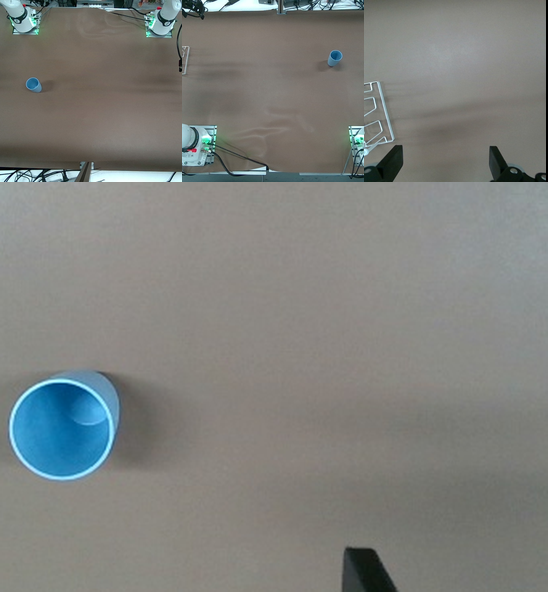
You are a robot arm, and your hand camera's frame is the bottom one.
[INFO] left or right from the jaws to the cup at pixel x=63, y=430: left
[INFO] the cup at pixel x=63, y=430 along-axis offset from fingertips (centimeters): 37.4
